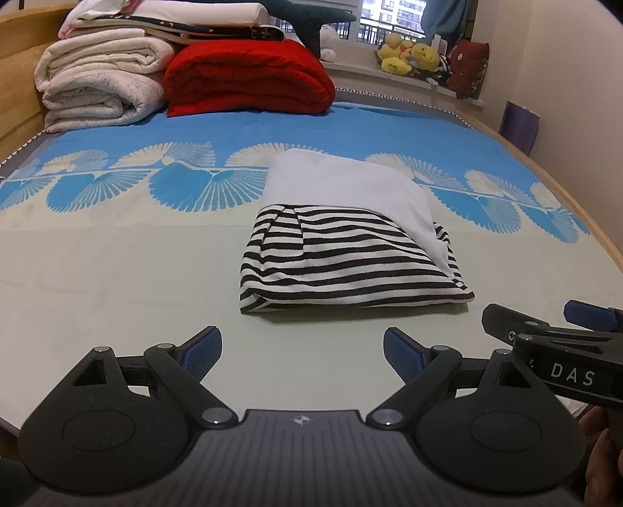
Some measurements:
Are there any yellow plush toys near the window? Yes, there are.
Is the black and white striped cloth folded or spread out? Folded
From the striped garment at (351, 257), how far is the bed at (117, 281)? About 12.8 in
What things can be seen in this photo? Bed, folded bedding, striped garment, plush toys, window, curtain, gripper
